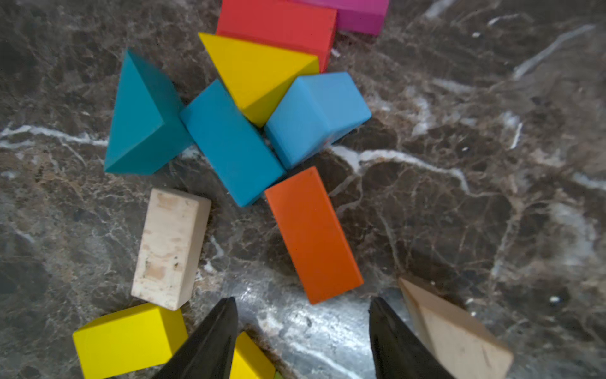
Tell me if the yellow block seen at column 131, row 340 is further right than the fingers. Return a boolean. False
2 inches forward along the gripper axis — would that still leave it short of the dark orange block seen at column 300, row 201? Return a boolean. False
Gripper pointing at the dark orange block seen at column 300, row 201 with under 0.9 inches of offset from its axis? Return a boolean. False
Along the approach direction, how far is the yellow block seen at column 131, row 340 past the fingertips? Roughly 0.4 inches.
